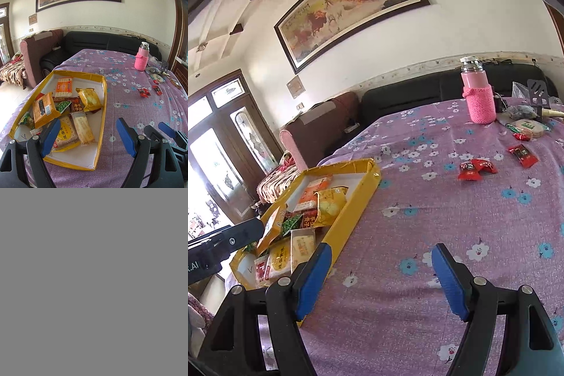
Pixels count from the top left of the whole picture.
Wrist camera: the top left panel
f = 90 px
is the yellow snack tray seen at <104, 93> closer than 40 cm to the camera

yes

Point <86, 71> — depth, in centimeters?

41 cm

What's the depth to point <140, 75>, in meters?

0.46 m

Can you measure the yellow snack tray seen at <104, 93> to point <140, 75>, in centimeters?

30 cm

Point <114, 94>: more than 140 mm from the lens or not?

yes

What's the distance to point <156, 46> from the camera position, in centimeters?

120 cm

